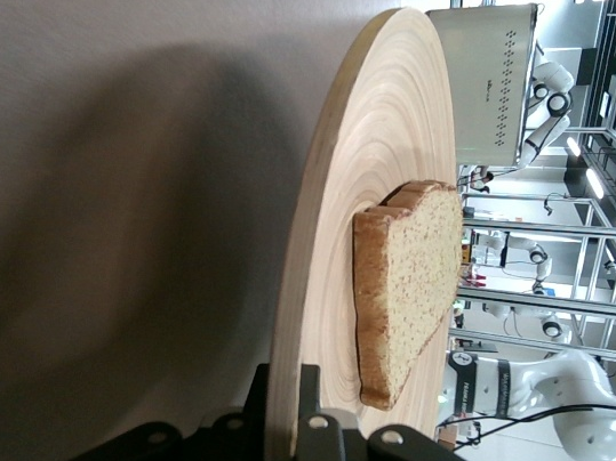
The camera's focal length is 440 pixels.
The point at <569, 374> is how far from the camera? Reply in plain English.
The camera is 84.7cm from the point at <569, 374>.
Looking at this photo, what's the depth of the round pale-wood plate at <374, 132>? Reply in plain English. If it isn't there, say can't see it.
The camera is 21.8cm from the round pale-wood plate at <374, 132>.
